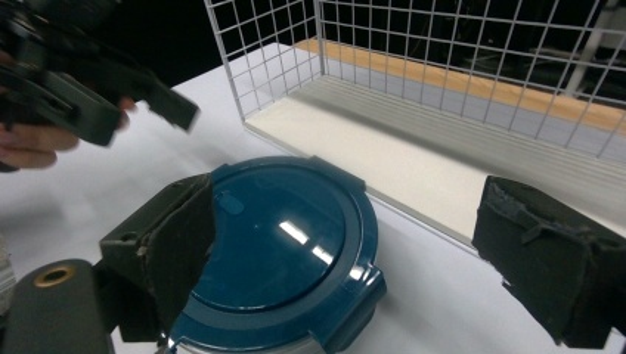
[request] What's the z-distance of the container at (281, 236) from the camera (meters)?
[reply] 0.194 meters
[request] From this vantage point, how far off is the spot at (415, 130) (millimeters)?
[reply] 355 millimeters
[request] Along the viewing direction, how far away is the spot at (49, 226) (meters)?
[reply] 0.319 meters
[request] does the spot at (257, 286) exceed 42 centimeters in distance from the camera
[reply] no
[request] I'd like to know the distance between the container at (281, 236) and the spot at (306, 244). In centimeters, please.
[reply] 1.7 centimeters
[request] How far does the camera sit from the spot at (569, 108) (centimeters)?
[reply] 39.1 centimeters
